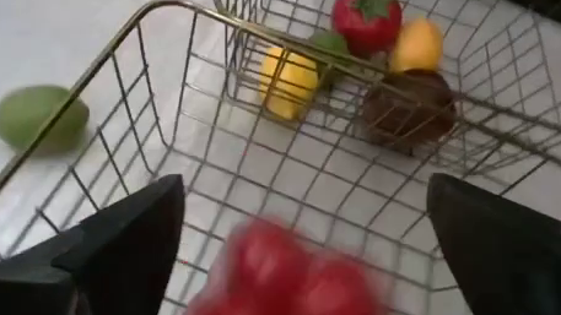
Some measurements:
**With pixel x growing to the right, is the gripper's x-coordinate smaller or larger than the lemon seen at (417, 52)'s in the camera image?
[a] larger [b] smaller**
b

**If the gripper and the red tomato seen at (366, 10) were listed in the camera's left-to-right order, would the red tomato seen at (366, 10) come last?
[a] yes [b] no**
a

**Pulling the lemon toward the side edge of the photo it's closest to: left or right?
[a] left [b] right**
b

